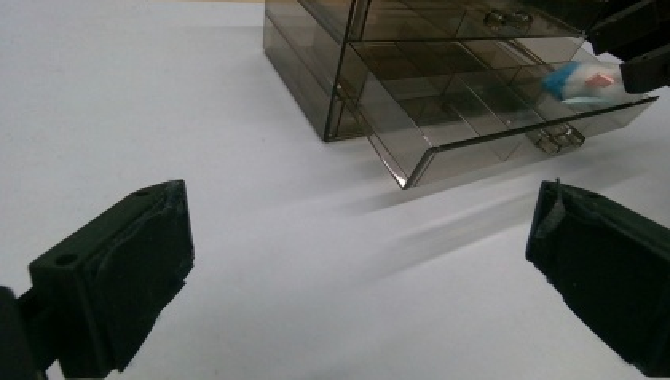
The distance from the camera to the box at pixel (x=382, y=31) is 19 cm.
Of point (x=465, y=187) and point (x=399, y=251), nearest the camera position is point (x=399, y=251).
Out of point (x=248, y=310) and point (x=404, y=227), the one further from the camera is point (x=404, y=227).
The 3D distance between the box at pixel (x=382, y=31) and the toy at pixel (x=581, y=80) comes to 15 cm.
